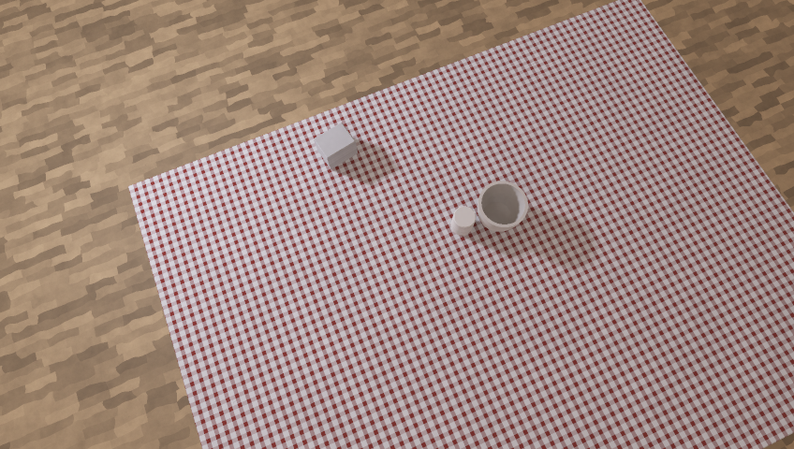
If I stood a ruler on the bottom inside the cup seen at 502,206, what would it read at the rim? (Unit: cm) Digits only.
5.5
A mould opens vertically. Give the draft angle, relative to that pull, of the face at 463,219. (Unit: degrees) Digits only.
90
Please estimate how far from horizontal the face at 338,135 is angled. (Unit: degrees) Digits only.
0
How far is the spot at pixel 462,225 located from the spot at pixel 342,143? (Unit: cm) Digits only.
23.6
